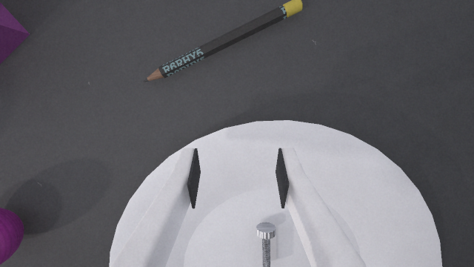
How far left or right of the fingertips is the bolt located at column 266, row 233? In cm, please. It's 2.0 centimeters to the right.
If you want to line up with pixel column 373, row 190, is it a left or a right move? Right, judging by the image.
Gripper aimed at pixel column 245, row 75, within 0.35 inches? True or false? false
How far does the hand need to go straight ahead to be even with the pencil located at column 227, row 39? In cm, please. It's 6.9 centimeters.
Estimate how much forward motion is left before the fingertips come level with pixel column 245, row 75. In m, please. It's 0.065 meters.
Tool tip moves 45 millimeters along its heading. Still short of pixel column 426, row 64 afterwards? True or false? true
